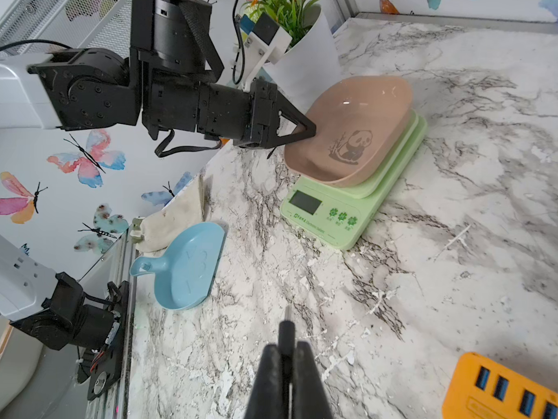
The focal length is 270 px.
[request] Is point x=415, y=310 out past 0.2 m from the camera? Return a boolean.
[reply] True
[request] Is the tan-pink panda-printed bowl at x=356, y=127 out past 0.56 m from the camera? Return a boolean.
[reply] False
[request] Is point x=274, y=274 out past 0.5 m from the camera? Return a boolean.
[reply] False
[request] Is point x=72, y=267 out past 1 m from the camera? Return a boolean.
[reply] False
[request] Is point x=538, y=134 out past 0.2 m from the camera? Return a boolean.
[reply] True
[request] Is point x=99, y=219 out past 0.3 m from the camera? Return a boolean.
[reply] True
